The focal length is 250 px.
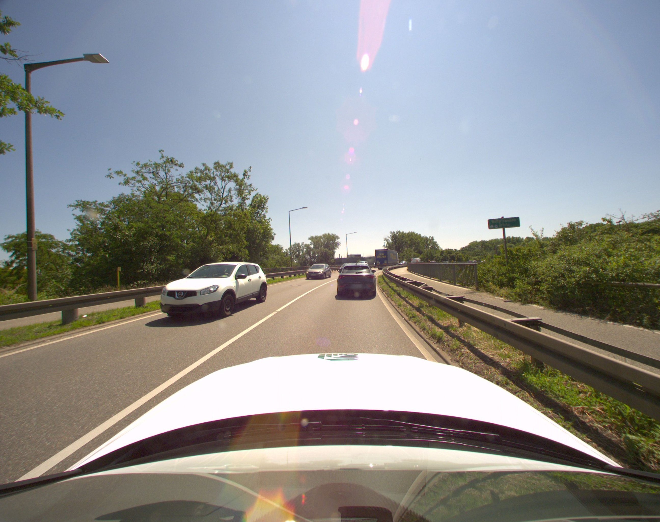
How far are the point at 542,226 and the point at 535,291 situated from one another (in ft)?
9.42

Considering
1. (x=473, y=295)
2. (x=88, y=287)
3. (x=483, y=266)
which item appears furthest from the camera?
(x=88, y=287)

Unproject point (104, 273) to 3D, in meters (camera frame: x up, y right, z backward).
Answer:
(-0.72, -11.92, -12.77)

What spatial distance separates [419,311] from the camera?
244 inches

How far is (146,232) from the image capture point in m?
13.2

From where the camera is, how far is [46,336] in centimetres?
510

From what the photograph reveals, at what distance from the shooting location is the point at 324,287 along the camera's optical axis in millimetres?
15271

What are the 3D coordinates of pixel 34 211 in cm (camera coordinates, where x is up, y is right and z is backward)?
(164, -1038, -854)

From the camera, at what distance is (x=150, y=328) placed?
5.95m

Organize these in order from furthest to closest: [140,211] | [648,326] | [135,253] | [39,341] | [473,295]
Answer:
1. [140,211]
2. [135,253]
3. [473,295]
4. [39,341]
5. [648,326]

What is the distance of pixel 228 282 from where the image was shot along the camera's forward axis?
735 centimetres

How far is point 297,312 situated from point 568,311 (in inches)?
261

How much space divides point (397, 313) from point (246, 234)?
62.0 feet

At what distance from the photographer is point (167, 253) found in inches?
585

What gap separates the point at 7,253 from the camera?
21809mm

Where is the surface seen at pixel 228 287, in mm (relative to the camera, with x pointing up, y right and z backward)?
(-817, -3133, -7259)

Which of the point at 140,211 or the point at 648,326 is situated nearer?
the point at 648,326

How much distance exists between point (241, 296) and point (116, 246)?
422 inches

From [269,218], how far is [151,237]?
38.2ft

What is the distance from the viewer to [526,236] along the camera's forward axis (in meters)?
8.41

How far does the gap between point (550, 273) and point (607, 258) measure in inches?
38.9

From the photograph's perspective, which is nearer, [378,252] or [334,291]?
[334,291]

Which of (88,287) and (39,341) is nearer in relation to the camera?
(39,341)
